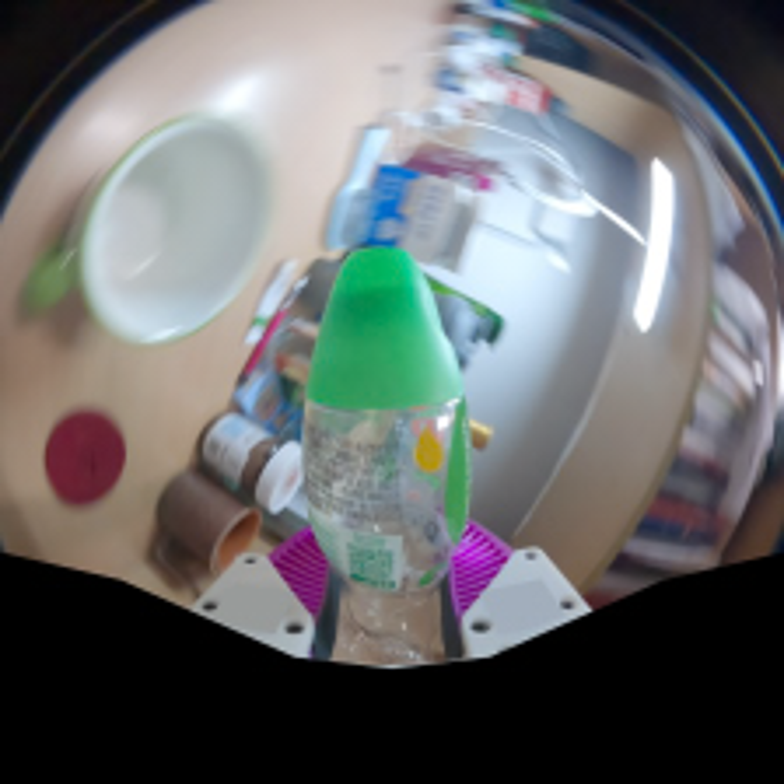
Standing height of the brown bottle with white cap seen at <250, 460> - 10.4 cm
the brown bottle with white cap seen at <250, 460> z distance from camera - 27.2 cm
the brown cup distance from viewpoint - 23.3 cm
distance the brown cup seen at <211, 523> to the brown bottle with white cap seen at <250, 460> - 7.7 cm
